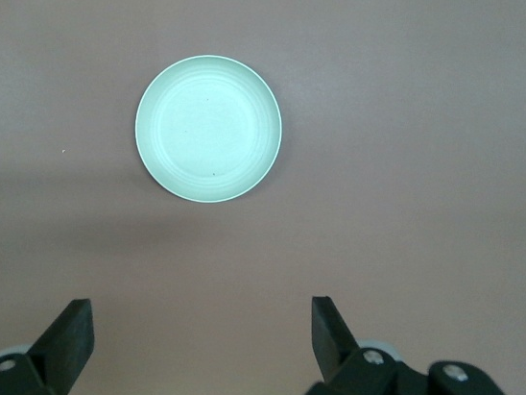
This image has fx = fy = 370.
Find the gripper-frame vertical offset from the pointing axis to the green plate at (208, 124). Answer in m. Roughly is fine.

up: 0.08 meters

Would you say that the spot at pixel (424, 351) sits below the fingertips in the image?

yes

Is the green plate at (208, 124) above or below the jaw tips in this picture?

above

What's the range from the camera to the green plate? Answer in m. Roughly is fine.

0.59 meters

